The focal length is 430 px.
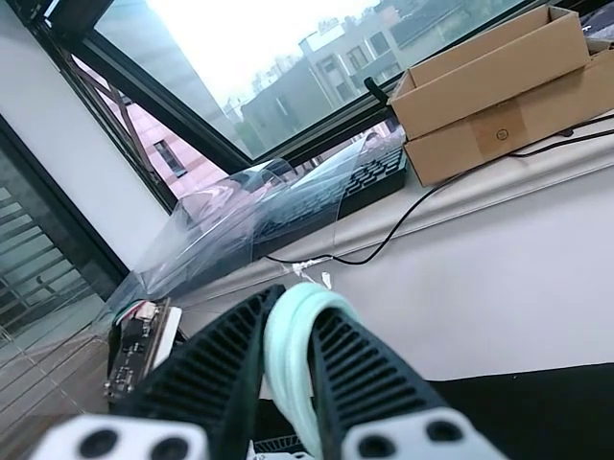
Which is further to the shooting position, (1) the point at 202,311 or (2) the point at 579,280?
(1) the point at 202,311

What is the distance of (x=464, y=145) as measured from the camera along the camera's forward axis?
1.245 feet

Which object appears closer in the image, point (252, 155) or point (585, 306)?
point (585, 306)

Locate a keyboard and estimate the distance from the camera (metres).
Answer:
[354,187], 0.483 metres

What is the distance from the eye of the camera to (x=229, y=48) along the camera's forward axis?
75.6cm

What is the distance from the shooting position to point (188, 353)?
0.323 ft

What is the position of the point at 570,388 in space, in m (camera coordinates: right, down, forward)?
(0.286, 0.179, 0.489)

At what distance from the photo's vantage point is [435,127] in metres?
0.37

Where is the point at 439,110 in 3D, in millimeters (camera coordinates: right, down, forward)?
(104, -101, 367)

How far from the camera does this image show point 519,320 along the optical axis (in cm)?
47.2

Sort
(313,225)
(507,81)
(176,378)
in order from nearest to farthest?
1. (176,378)
2. (507,81)
3. (313,225)

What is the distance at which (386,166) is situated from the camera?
0.48 meters

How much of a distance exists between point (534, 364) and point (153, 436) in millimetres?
527

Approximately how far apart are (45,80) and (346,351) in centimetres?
73.4

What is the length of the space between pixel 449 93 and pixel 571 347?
31.8 cm

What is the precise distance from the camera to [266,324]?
0.12 m

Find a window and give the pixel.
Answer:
[240, 66]

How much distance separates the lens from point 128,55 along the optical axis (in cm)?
76.3

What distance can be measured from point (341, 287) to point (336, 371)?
15.90 inches
